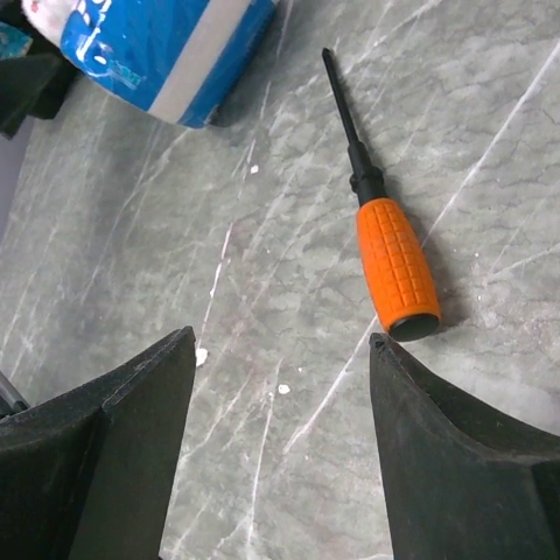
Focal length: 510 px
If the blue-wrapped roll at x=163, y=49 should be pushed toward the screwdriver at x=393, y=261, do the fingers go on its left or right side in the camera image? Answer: Left
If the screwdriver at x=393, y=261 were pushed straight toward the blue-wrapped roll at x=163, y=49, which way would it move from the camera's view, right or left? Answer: Left
